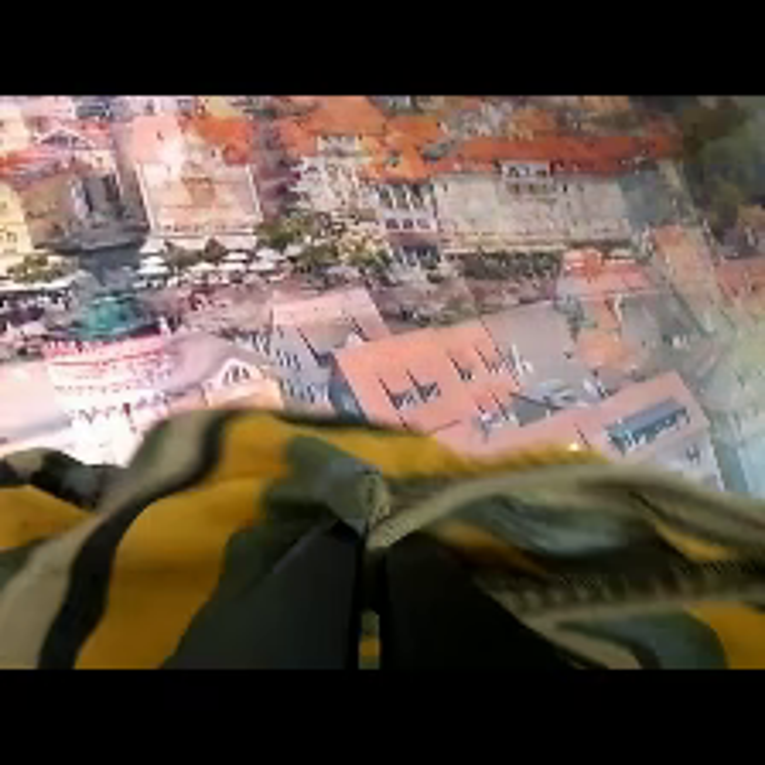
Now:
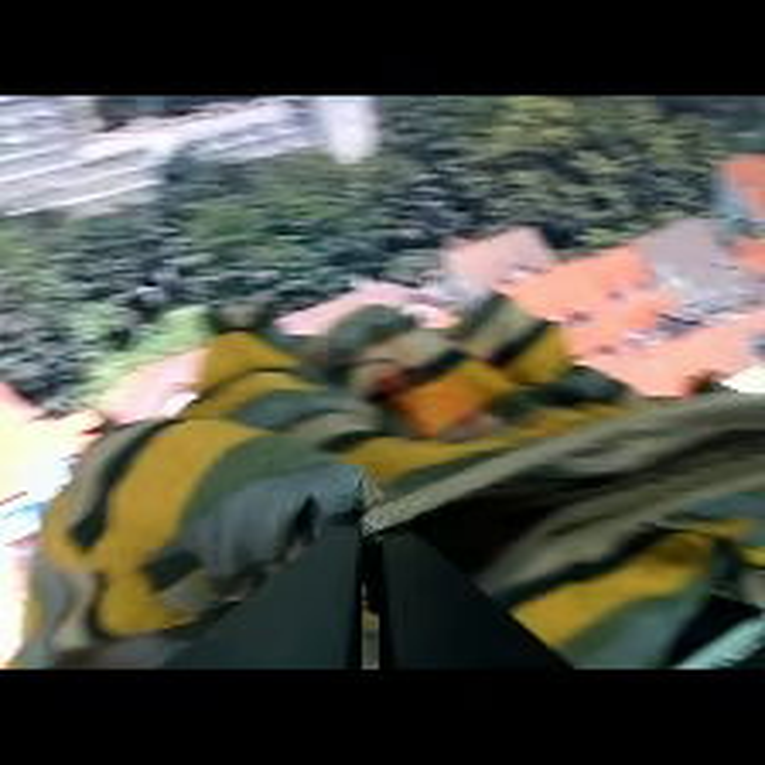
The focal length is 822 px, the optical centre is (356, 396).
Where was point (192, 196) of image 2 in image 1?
out of view
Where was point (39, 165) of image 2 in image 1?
out of view
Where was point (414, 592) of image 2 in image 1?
on the gripper
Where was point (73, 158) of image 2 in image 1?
out of view
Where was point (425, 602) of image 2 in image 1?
on the gripper
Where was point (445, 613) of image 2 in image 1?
on the gripper
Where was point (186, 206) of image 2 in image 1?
out of view
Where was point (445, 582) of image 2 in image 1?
on the gripper
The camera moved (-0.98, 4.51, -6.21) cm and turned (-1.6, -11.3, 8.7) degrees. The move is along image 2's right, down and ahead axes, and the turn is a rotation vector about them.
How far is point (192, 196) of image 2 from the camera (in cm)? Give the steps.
Match in image 1: out of view, so can't triangulate
Depth by eye ≈ 46.9 cm
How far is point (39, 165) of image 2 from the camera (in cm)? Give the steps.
Match in image 1: out of view, so can't triangulate
Depth by eye ≈ 45.1 cm
